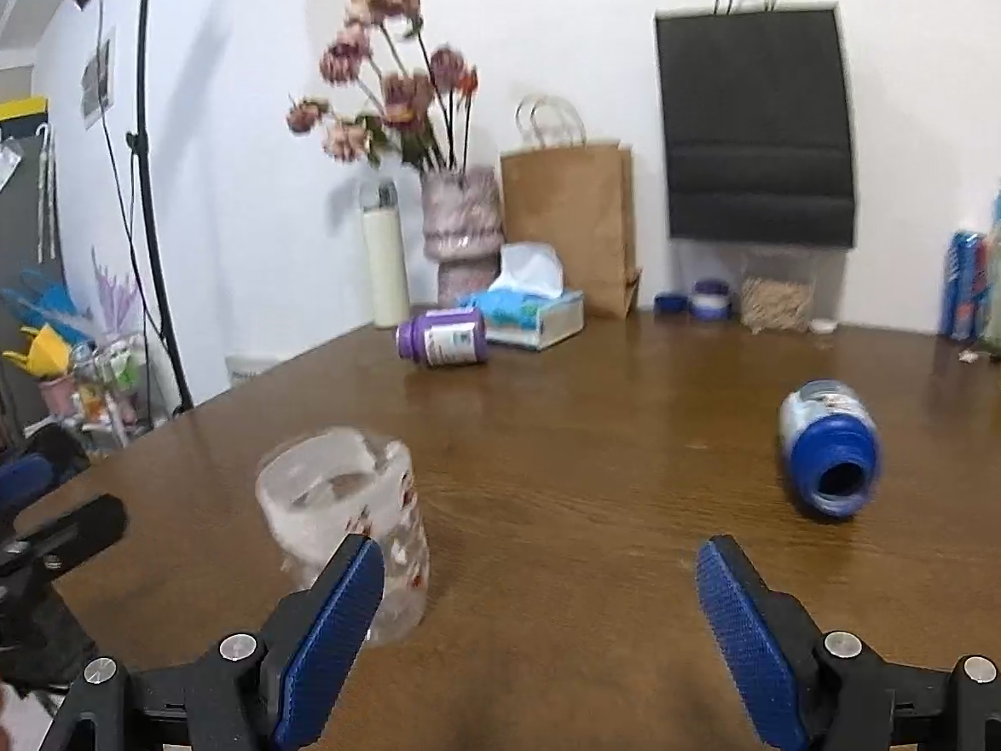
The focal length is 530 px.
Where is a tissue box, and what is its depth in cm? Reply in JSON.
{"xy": [517, 319], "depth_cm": 63.2}
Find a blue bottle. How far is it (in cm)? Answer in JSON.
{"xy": [830, 441], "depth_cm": 27.2}
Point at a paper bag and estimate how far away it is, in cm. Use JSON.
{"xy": [569, 196], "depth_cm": 74.3}
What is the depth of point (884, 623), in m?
0.203
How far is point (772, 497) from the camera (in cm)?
31.8
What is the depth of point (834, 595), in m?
0.229
